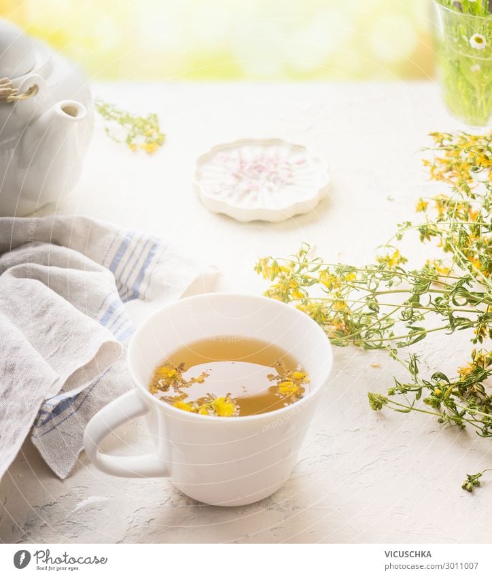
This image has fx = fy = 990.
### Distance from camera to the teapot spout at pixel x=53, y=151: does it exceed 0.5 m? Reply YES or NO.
YES

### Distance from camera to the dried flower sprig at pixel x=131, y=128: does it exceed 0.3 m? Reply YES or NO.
YES

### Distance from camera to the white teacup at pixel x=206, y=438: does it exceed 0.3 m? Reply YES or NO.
YES

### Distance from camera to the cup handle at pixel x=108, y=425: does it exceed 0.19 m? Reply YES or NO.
YES

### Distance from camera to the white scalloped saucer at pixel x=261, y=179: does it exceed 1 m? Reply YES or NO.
NO

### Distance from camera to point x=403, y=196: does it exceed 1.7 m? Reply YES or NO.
NO

